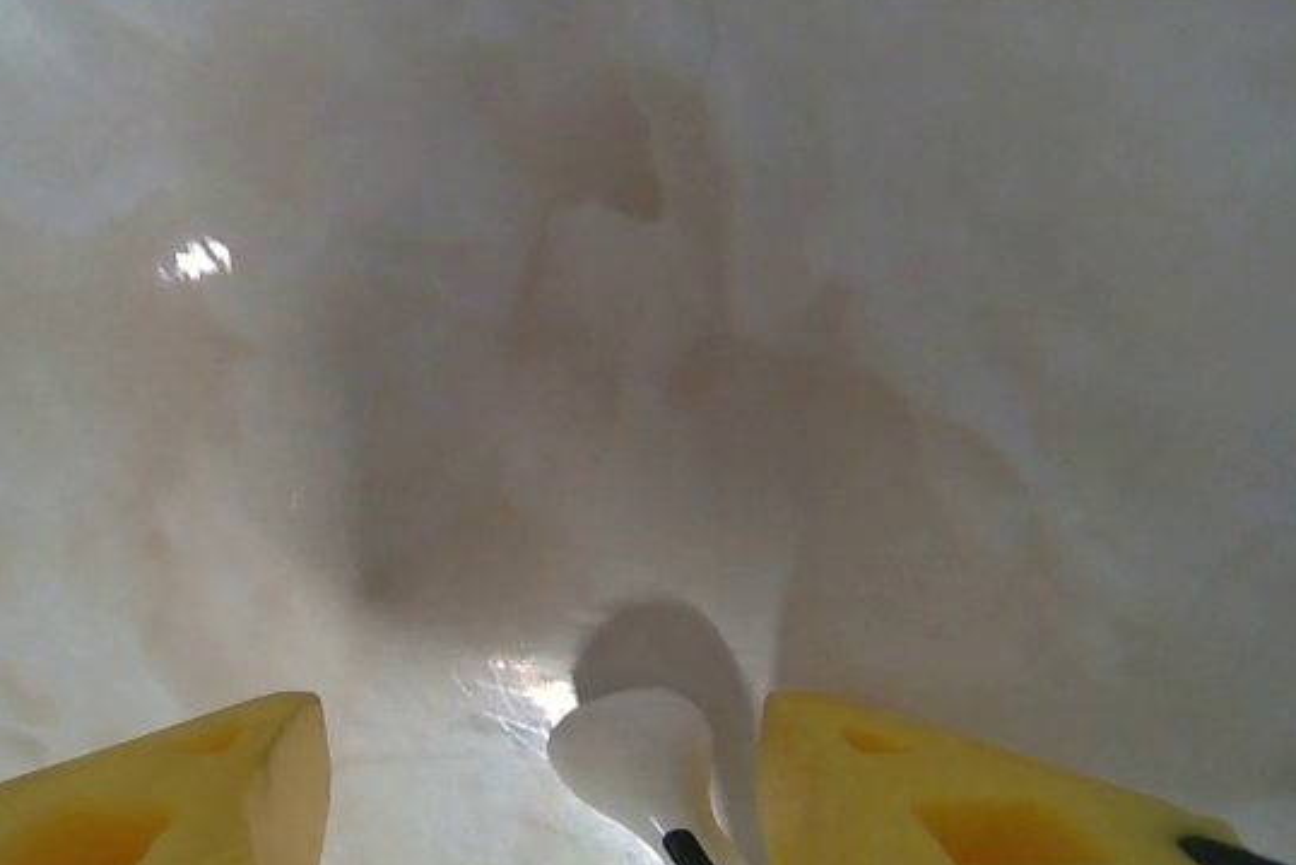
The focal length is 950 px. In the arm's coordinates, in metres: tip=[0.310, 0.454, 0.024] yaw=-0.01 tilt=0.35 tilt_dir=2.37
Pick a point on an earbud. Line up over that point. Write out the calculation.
Earbud: pixel (629, 750)
Where the gripper would land: (568, 684)
Offset right in the picture ≈ 0.008 m
Offset up in the picture ≈ -0.004 m
Picture right, in the arm's axes = (cos(yaw), sin(yaw)) = (cos(-0.01), sin(-0.01)) = (1.000, -0.010)
Picture up, in the arm's axes = (-sin(yaw), cos(yaw)) = (0.010, 1.000)
Move = offset right × picture right + offset up × picture up = 0.008 × (1.000, -0.010) + (-0.004) × (0.010, 1.000) = (0.008, -0.004) m
Target = tip + move = (0.310, 0.454) + (0.008, -0.004) = (0.318, 0.450) m
Distance to move = √(0.008² + (-0.004)²) = 0.009 m
Lined up to begin with (within 0.02 m)? 0.009 < 0.02, so yes
